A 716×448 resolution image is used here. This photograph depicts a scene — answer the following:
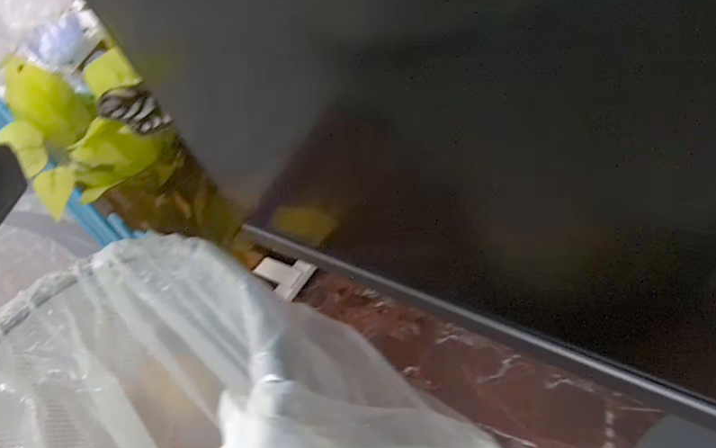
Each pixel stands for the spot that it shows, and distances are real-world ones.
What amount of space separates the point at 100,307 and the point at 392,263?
15.6 cm

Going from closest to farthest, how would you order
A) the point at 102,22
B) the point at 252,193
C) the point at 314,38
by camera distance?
the point at 314,38
the point at 102,22
the point at 252,193

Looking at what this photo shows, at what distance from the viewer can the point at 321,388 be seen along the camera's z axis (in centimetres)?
21.5

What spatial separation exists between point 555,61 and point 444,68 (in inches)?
1.30

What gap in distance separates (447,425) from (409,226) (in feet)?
0.272

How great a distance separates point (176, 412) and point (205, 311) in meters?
0.115

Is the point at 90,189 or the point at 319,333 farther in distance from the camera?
the point at 90,189

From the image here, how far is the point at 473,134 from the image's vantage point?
0.210 m

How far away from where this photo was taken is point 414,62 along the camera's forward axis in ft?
0.659

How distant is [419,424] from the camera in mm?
231

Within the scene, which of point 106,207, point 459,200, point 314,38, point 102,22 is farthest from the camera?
point 106,207

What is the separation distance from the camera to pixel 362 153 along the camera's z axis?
0.848 feet

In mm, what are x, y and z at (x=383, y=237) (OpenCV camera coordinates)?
(9, 8, 304)

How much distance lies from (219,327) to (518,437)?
9.86 inches

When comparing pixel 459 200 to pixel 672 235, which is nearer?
pixel 672 235

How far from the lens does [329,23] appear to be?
21.0 cm

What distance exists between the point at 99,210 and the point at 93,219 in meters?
0.031

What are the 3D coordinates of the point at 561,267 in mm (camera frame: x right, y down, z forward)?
(67, 17, 236)

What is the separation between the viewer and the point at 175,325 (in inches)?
11.92

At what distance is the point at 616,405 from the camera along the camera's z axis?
1.453 ft

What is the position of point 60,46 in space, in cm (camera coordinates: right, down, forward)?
(-22.8, -12.8, 45.2)

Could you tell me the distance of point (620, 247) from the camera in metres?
0.210

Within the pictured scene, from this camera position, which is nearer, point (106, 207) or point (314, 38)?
point (314, 38)
